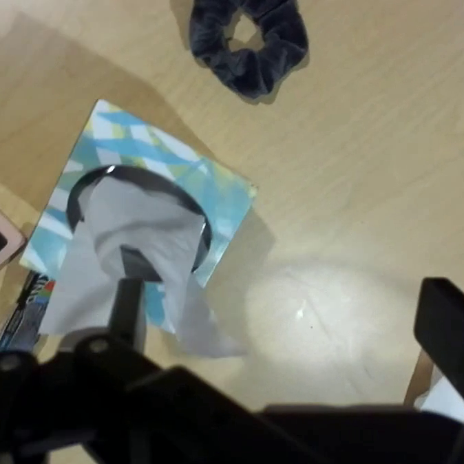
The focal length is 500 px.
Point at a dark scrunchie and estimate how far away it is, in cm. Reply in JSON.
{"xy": [249, 69], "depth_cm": 40.3}
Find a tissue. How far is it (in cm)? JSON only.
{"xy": [135, 219], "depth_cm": 23.9}
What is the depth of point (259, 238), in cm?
45.7
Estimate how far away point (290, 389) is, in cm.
49.8
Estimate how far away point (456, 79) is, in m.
0.440
